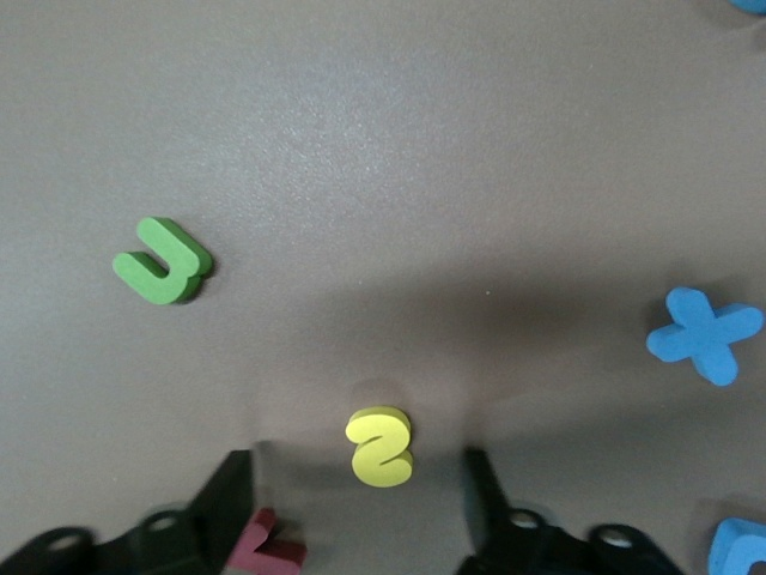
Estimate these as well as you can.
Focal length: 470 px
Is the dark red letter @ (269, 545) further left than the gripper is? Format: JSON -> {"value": true}
